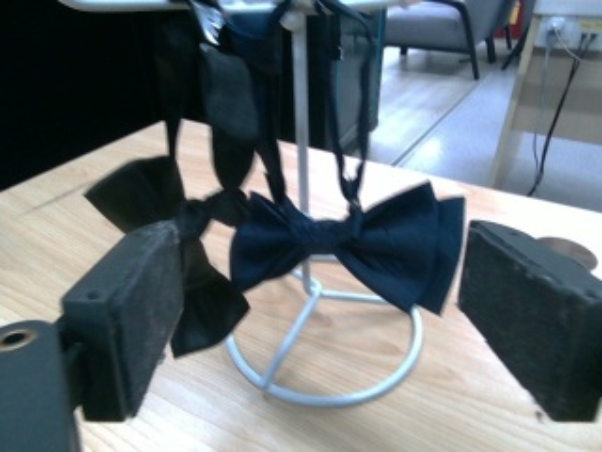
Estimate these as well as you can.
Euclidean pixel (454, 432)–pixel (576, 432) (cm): 7
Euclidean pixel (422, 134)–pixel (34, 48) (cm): 173
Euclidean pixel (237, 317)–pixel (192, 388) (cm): 7
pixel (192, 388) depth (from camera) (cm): 25
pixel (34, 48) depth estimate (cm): 101
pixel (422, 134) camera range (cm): 215
